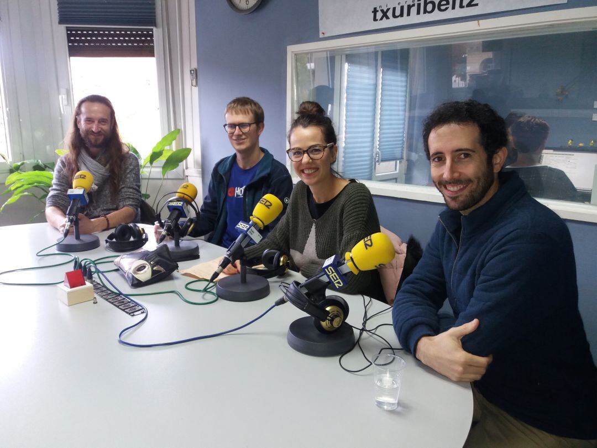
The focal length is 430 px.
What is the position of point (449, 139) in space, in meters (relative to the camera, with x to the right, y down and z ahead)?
(0.41, -0.23, 1.17)

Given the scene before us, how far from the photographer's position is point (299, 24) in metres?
3.05

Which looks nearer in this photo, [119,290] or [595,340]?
[119,290]

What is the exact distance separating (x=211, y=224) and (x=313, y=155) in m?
0.95

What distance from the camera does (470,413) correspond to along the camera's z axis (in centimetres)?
87

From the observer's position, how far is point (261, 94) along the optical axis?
338cm

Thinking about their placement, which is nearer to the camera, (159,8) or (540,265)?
(540,265)

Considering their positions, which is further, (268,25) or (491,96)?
(268,25)

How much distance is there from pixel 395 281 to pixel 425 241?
3.42ft

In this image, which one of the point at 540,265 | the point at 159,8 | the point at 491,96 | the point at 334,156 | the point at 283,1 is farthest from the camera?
the point at 159,8

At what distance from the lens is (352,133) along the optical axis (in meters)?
2.98

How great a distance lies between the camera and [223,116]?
365 centimetres

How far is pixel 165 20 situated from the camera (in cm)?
379

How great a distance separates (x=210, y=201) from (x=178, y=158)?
53.5 inches

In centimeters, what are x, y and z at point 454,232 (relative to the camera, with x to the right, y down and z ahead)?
(46, 2, 126)

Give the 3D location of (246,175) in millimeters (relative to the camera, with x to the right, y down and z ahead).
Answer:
(-291, -273, 2393)

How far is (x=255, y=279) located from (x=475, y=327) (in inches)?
30.6

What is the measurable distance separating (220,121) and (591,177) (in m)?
2.72

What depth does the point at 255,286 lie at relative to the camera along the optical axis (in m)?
1.45

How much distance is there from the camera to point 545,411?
1097 millimetres

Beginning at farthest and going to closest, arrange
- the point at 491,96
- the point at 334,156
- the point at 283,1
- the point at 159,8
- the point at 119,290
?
the point at 159,8 > the point at 283,1 > the point at 491,96 > the point at 334,156 > the point at 119,290

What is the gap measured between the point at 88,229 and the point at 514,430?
1975 mm

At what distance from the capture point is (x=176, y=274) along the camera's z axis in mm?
1671
